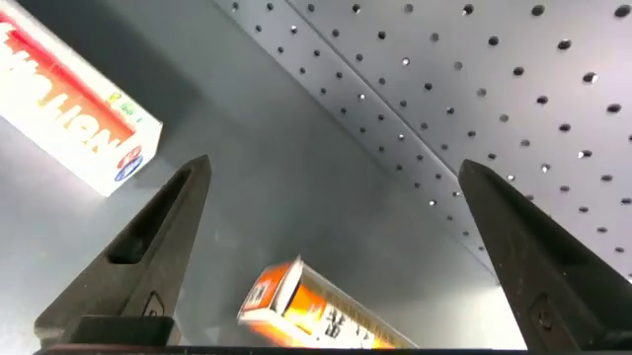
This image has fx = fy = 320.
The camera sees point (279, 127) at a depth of 25.8 cm.
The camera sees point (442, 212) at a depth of 30.6 cm.
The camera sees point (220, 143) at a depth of 23.1 cm.
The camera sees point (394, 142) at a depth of 27.6 cm.
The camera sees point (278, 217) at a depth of 23.3 cm.
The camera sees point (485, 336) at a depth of 30.4 cm.
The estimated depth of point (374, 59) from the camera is 23.1 cm.
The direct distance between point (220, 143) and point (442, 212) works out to 21.2 cm.
